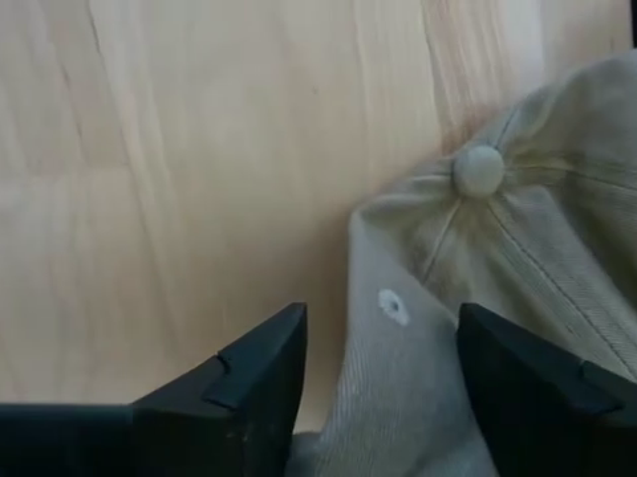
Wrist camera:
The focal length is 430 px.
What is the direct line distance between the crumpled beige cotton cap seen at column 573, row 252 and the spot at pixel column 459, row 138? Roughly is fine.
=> 5 cm
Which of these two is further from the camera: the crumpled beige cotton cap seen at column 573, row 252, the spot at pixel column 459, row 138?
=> the spot at pixel column 459, row 138
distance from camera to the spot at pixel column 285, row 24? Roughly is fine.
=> 12 cm
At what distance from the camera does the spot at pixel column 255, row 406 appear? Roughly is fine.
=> 6 cm
